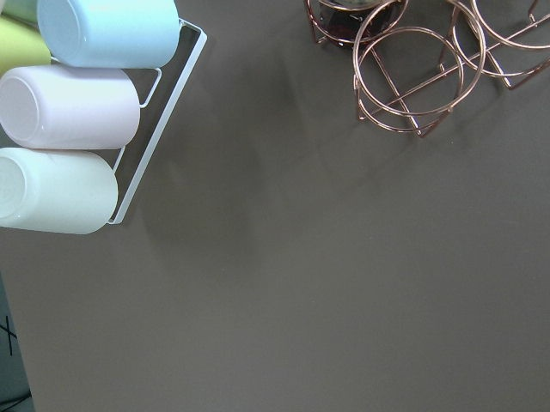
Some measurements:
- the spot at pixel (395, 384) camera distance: 38.9 cm
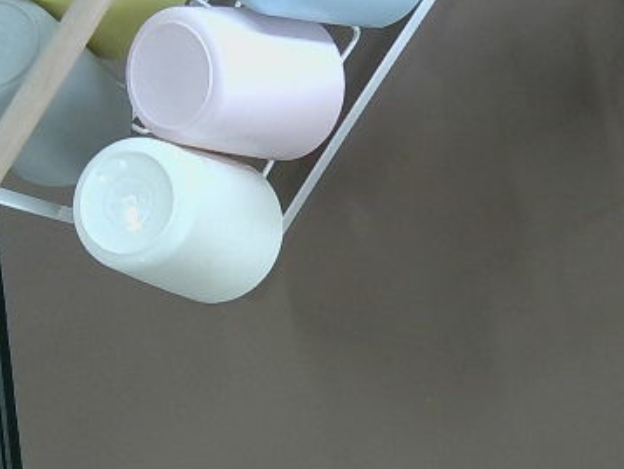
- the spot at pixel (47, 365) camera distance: 52.6 cm
